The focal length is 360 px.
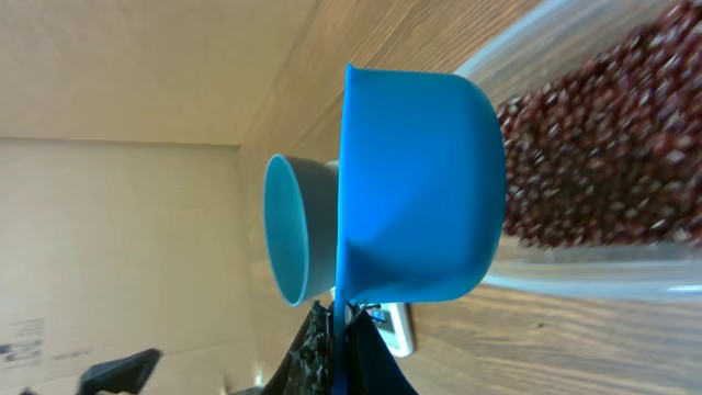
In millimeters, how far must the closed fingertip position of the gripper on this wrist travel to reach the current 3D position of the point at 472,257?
41

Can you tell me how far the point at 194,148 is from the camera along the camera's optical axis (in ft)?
3.585

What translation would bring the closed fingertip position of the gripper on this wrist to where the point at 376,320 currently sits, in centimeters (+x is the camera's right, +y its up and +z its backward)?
(3.2, -10.2, -29.2)

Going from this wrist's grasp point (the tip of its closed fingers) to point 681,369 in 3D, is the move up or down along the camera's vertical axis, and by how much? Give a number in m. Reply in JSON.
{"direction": "down", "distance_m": 0.048}

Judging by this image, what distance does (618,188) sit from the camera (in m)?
0.164

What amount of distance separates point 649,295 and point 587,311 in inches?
1.38

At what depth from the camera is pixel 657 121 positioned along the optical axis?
15.0 centimetres

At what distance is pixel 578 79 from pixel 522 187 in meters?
0.061

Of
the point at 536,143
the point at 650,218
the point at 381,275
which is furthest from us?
the point at 536,143

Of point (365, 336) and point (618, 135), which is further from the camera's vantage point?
point (618, 135)

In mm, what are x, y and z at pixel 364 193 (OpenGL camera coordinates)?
(5, 1, -98)

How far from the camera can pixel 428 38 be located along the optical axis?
12.46 inches

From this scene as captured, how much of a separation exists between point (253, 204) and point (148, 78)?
1.328 feet

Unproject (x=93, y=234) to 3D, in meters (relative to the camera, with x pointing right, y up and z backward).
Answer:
(-0.672, -0.102, -0.933)

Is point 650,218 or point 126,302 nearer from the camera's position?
point 650,218

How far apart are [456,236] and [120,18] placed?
0.625m

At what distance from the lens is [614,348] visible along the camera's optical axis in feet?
0.639

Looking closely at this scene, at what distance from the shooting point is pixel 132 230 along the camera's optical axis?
3.211 ft

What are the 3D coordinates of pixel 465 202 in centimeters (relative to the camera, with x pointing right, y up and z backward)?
(3.3, -0.2, -10.1)

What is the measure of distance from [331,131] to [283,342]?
52.8cm

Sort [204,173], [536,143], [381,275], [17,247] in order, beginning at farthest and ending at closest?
[204,173] > [17,247] > [536,143] > [381,275]

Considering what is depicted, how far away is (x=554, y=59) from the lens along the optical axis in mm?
212

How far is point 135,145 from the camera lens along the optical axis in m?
1.008

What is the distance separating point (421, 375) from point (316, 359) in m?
0.333

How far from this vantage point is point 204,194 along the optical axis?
109.3 cm

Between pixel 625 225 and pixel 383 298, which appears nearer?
pixel 383 298

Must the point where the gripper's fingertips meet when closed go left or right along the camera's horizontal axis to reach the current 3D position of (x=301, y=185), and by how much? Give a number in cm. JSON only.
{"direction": "left", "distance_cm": 4.4}
